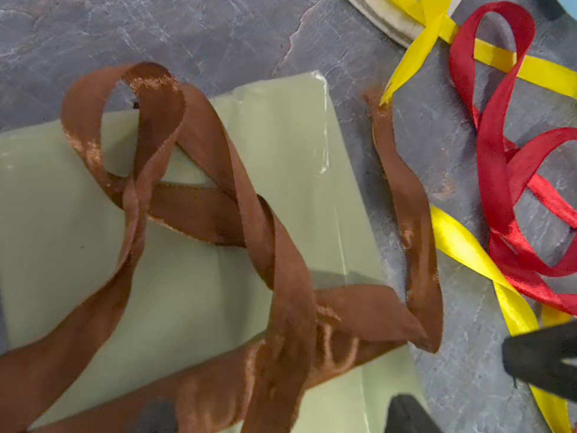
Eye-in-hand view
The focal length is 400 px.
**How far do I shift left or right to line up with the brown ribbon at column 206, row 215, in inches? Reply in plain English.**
Seen from the wrist camera, the brown ribbon at column 206, row 215 is offset from the fingertips by 0.9 inches left.

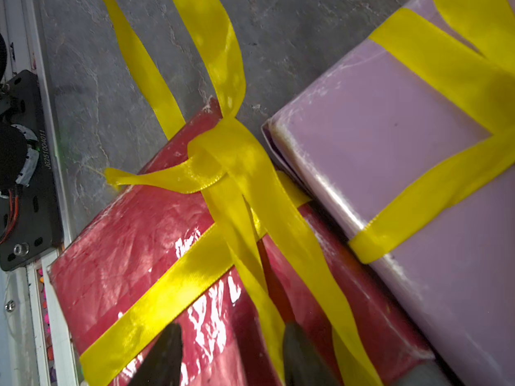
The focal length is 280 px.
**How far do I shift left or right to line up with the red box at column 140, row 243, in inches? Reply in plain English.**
Seen from the wrist camera, the red box at column 140, row 243 is offset from the fingertips by 1.8 inches left.

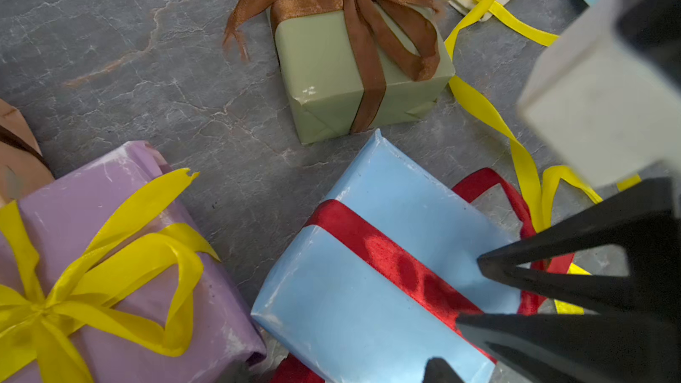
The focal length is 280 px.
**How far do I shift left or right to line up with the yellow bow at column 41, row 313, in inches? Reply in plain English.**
Seen from the wrist camera, the yellow bow at column 41, row 313 is offset from the fingertips by 5.2 inches left.

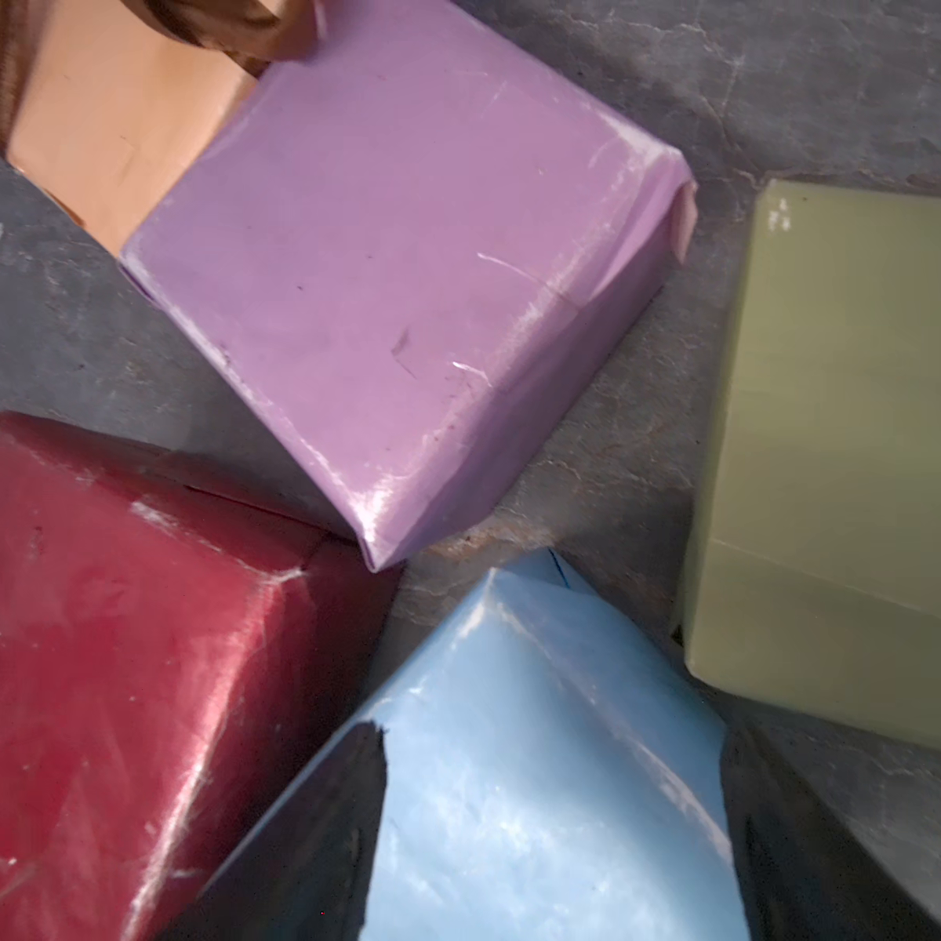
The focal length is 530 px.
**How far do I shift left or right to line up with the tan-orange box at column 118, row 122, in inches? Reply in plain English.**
Seen from the wrist camera, the tan-orange box at column 118, row 122 is offset from the fingertips by 6.6 inches left.

